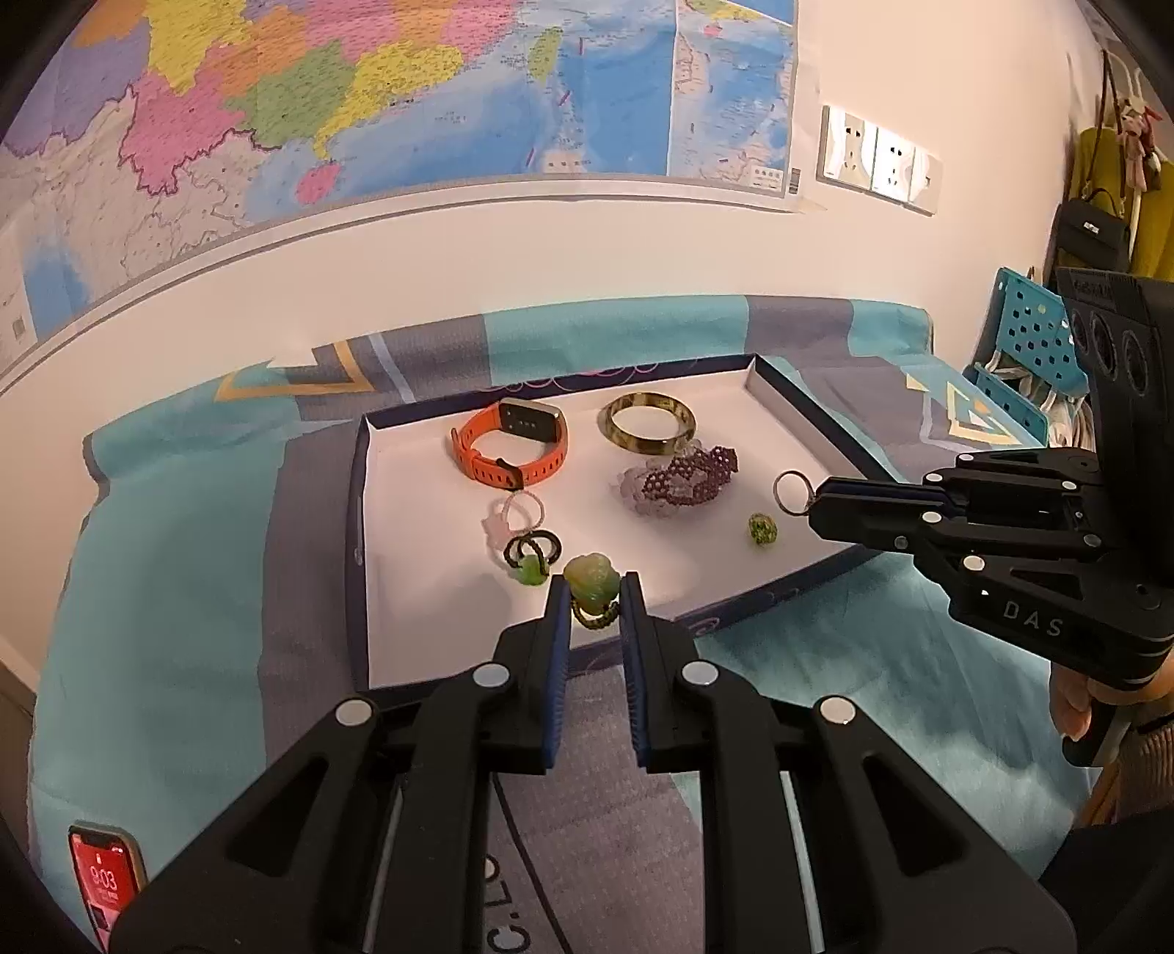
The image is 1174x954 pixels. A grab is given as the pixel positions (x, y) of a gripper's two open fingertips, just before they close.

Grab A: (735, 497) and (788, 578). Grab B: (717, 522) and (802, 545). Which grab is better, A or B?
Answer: B

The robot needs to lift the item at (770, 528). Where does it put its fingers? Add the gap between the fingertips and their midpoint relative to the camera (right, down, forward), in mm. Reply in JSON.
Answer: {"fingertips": [[734, 525], [787, 536]], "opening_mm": 32, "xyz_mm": [93, 32, 235]}

